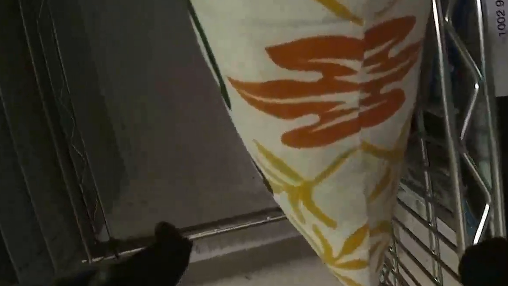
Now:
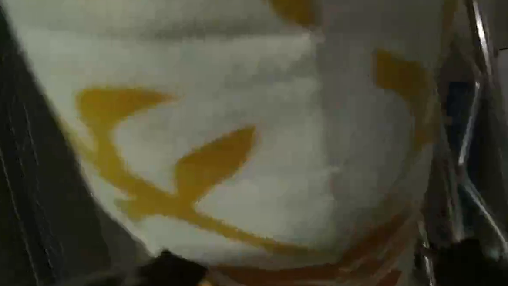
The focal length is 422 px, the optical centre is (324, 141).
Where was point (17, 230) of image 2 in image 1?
[46, 127]
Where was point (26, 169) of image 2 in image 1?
[53, 74]
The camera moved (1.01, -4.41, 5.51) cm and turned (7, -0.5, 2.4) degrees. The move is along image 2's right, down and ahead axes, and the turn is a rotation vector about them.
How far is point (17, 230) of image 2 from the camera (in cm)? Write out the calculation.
In image 1: (46, 127)
Lens distortion: too large to triangulate
Depth by eye ~ 46.0 cm
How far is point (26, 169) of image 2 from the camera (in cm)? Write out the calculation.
In image 1: (53, 74)
Lens distortion: too large to triangulate
Depth by eye ~ 50.7 cm
